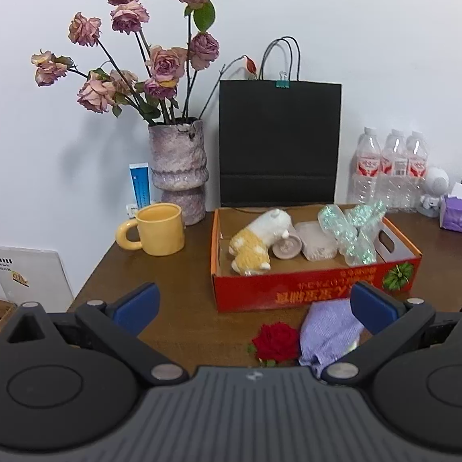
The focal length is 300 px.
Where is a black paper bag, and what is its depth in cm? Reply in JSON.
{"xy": [280, 141], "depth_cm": 60.7}
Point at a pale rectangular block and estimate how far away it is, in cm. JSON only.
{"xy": [315, 246], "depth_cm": 54.5}
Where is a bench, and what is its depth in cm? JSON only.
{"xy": [185, 326], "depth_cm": 39.8}
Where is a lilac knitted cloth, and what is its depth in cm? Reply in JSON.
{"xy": [329, 332], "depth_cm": 32.6}
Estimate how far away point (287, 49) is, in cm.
63.8
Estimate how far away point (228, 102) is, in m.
0.58
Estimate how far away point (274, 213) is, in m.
0.51
